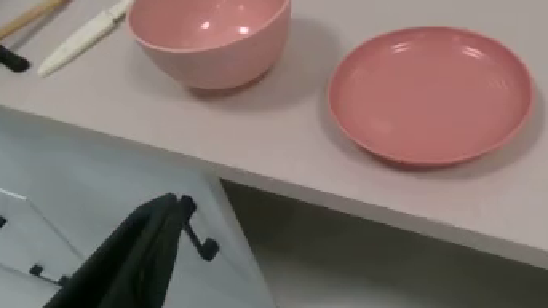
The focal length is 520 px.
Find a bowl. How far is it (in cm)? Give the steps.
Location: (210, 15)
Endpoints: (130, 23), (288, 23)
Apparent size = 288 - 130 = 158 px
Physical size ≈ 14.1 cm
Distance = focal length · physical size / apparent size = 520 · 14.1 / 158 = 46.4 cm
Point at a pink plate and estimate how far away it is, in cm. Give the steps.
Location: (430, 86)
Endpoints: (328, 96), (532, 96)
Apparent size = 532 - 328 = 204 px
Physical size ≈ 16.7 cm
Distance = focal length · physical size / apparent size = 520 · 16.7 / 204 = 42.6 cm
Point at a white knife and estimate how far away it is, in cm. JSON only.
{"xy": [111, 16], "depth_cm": 56.0}
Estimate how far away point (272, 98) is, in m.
0.470
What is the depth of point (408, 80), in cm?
46.1
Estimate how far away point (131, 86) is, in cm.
50.2
